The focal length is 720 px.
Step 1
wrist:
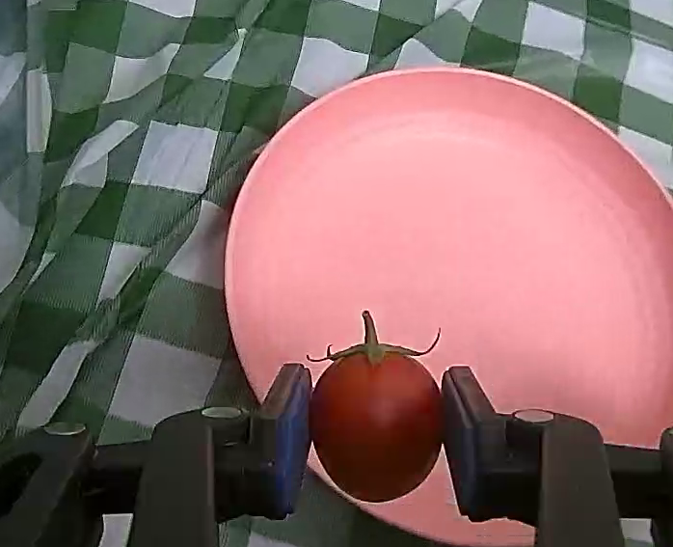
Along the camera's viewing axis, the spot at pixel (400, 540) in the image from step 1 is 23.9 cm out.
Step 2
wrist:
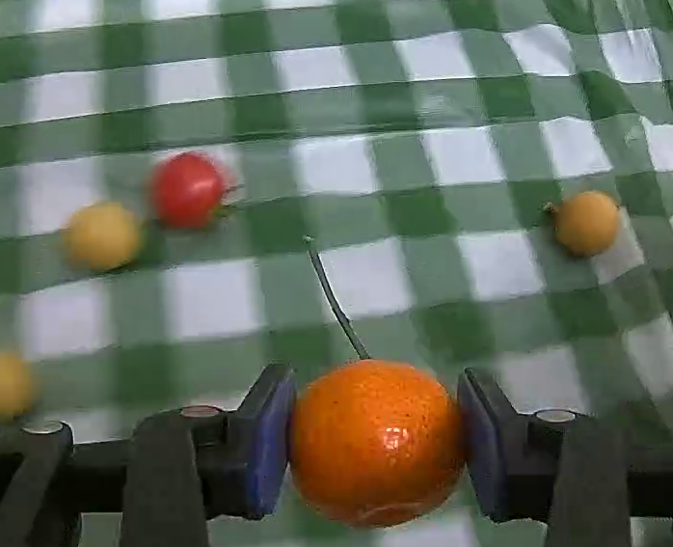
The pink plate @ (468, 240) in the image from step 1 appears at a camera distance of 28.9 cm.
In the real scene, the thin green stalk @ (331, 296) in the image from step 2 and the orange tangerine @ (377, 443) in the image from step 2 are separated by 16.8 cm, point to point.
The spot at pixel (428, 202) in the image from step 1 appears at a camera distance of 29.2 cm.
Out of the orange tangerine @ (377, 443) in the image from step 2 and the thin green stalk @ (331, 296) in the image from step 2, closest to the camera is the orange tangerine.
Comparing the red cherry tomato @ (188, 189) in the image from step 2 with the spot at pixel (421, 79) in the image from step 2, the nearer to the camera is the red cherry tomato @ (188, 189) in the image from step 2.
